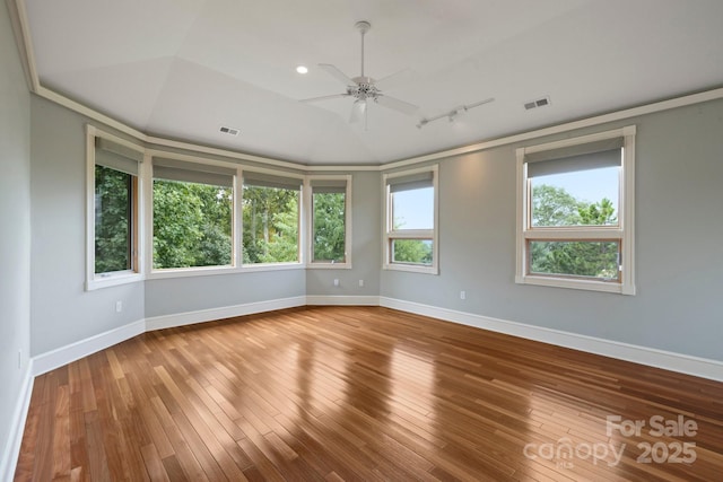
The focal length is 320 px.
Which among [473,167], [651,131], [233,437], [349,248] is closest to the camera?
[233,437]

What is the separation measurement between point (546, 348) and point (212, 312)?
461 cm

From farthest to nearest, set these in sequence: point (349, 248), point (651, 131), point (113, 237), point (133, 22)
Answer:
point (349, 248), point (113, 237), point (651, 131), point (133, 22)

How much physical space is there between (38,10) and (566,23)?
13.6ft

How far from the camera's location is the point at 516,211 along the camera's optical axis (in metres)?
4.29

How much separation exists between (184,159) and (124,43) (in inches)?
73.8

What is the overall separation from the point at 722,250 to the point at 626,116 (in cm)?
158

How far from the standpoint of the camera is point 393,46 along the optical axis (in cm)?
315

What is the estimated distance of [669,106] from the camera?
319 cm

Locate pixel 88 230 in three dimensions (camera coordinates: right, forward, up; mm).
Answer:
(-2956, 3459, 110)

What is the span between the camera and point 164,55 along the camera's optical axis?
3234 millimetres

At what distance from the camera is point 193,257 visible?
4.82m

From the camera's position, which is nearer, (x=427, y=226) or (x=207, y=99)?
(x=207, y=99)

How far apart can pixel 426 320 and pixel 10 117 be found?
4.91 m

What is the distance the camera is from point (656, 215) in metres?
3.28

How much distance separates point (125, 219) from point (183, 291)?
1221 mm

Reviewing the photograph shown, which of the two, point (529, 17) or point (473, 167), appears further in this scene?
point (473, 167)

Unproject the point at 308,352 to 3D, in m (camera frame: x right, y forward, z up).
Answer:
(-0.59, 3.59, -1.26)

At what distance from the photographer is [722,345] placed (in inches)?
116

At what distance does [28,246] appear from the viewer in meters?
2.79

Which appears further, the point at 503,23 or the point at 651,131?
the point at 651,131

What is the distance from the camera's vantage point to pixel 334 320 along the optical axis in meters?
4.96

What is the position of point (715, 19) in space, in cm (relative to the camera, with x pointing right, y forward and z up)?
(273, 246, 171)
